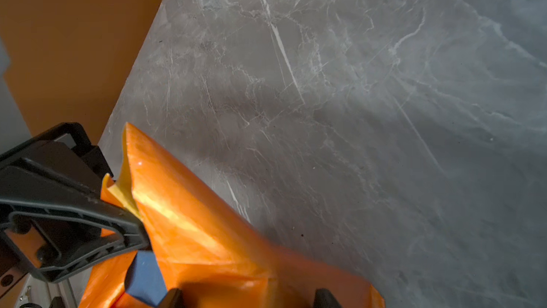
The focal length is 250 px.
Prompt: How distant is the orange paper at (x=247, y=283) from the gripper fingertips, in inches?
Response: 0.8 inches

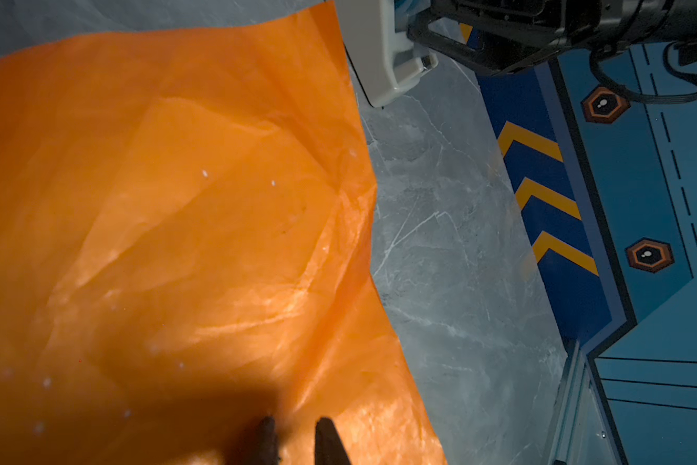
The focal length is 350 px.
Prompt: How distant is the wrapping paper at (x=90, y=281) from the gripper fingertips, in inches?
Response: 2.6 inches

